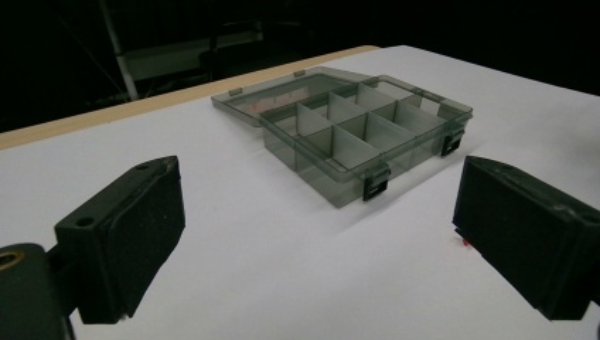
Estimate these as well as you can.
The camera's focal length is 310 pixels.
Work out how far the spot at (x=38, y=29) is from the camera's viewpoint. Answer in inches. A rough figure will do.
~46in.

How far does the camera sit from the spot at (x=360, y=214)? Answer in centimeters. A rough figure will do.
~26cm.

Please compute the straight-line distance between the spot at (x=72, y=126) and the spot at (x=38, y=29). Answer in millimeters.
~1143mm.

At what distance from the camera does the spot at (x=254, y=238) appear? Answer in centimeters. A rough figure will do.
~24cm.

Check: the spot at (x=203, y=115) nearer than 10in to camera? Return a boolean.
False

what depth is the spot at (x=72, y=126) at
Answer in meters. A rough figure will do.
~0.41m.

